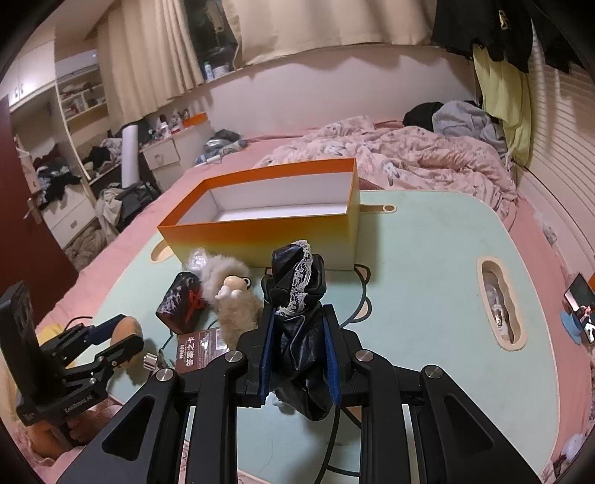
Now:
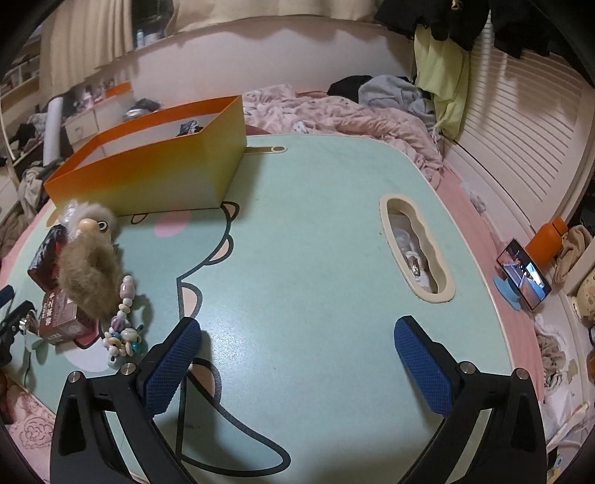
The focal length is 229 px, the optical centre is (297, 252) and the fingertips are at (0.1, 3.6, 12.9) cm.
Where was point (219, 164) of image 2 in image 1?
[355, 233]
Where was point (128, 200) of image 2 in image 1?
[262, 255]
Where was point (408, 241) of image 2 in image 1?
[495, 296]
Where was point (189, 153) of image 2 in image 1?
[332, 225]
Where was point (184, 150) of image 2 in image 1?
[329, 224]
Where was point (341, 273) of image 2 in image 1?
[452, 330]
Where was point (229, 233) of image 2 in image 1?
[366, 295]
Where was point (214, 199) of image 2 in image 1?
[350, 263]
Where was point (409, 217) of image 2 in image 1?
[497, 276]
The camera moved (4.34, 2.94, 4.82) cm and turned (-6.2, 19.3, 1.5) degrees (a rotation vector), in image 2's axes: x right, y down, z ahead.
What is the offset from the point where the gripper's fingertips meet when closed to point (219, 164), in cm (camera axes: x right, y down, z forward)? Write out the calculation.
Same point in image 1: (355, 233)
Lens distortion: too large to triangulate
Depth by eye ≈ 17.1 cm
Right of the camera ≈ -6.4 cm
Down from the camera ≈ -7.2 cm
From the fingertips = (right, down, depth) - fingertips = (-6.4, -7.2, 17.1) - (0.1, 3.6, 12.9) = (-6.5, -10.8, 4.2) cm
Between the fingers? no
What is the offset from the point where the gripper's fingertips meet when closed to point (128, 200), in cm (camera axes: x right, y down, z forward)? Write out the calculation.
Same point in image 1: (262, 255)
Lens distortion: too large to triangulate
Depth by eye ≈ 16.4 cm
Right of the camera ≈ -15.6 cm
Down from the camera ≈ -4.8 cm
From the fingertips = (right, down, depth) - fingertips = (-15.6, -4.8, 16.4) - (0.1, 3.6, 12.9) = (-15.7, -8.4, 3.5) cm
Between the fingers? no
